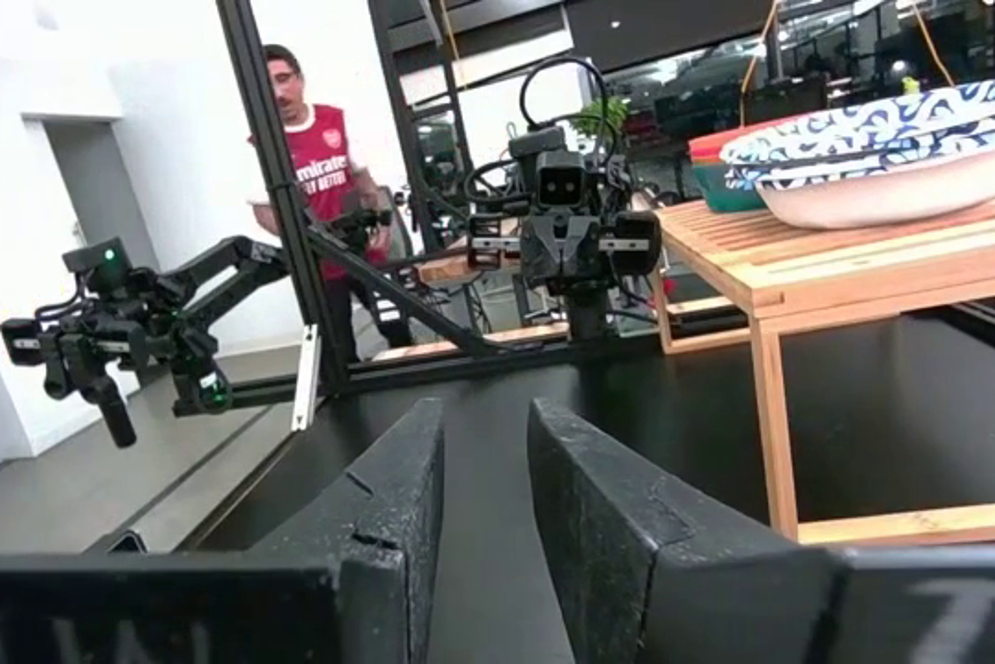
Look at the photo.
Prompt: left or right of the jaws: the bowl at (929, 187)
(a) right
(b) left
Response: a

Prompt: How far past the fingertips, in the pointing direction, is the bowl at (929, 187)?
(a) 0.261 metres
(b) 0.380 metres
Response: a

